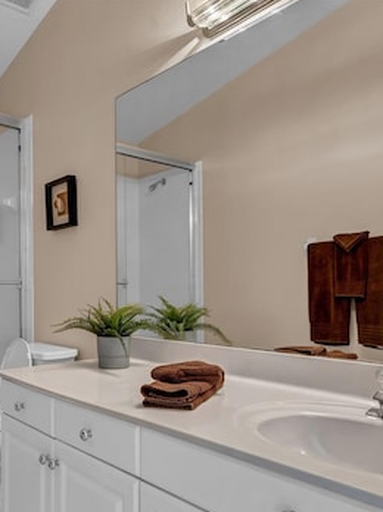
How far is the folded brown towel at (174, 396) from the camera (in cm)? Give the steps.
Opposite edges: (140, 393), (215, 393)
Physical size ~ 19.4 cm
Apparent size = 215 - 140 = 75 px
Focal length ~ 460 px
Depth = focal length * physical size / apparent size = 460 * 19.4 / 75 = 119.0 cm
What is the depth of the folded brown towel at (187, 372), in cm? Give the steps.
Opposite edges: (152, 369), (224, 376)
Physical size ~ 21.2 cm
Apparent size = sqrt((224 - 152)**2 + (376 - 369)**2) = 72 px
Depth = focal length * physical size / apparent size = 460 * 21.2 / 72 = 135.4 cm
